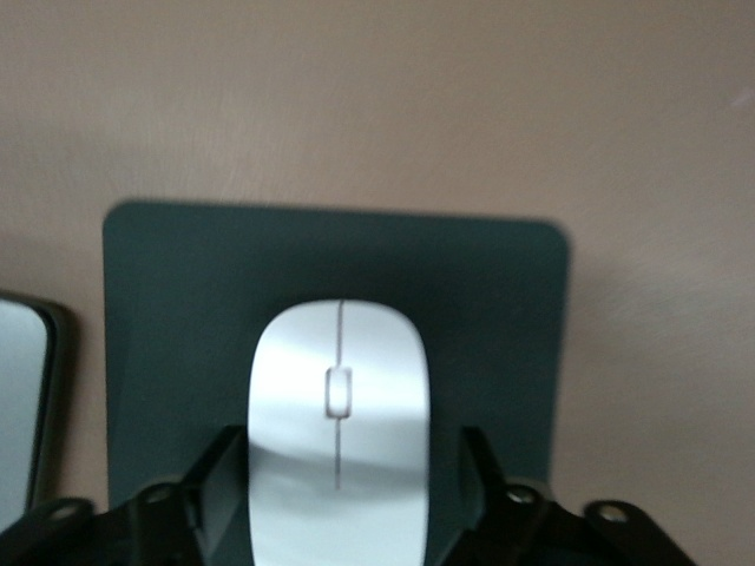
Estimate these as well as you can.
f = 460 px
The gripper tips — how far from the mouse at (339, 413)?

about 2.7 cm

